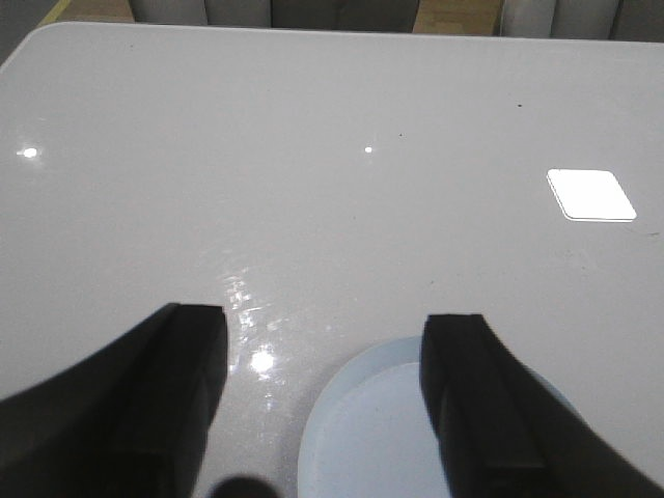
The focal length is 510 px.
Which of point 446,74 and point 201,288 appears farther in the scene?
point 446,74

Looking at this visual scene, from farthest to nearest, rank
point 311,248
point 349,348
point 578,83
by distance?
point 578,83 → point 311,248 → point 349,348

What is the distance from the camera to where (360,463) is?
31.5 centimetres

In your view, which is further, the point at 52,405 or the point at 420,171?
the point at 420,171

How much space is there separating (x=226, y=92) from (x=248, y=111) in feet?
0.152

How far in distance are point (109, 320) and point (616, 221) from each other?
448 millimetres

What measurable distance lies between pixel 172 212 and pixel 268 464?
23.9 cm

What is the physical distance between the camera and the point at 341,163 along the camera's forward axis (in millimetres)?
521

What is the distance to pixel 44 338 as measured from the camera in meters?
0.364

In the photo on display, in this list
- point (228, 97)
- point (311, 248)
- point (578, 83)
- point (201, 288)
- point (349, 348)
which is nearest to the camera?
point (349, 348)

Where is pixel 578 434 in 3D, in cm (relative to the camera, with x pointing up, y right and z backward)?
(-3.1, 3.7, -7.6)

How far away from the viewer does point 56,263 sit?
41.2 centimetres

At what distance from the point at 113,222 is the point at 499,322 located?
33.3 centimetres

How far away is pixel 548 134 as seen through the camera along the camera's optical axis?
576 millimetres

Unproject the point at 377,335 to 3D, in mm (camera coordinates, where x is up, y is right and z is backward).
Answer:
(-82, 33, -380)

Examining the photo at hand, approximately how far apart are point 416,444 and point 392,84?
0.442m

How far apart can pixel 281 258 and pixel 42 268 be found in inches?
7.44

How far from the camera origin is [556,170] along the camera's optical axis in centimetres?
52.9

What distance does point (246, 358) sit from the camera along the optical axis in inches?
14.21

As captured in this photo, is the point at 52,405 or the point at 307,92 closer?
the point at 52,405

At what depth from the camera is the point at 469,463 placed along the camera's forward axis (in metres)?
0.078

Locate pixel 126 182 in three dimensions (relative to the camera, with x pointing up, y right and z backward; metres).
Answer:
(0.042, -0.196, -0.484)

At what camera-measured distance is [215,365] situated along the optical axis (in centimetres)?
10.2
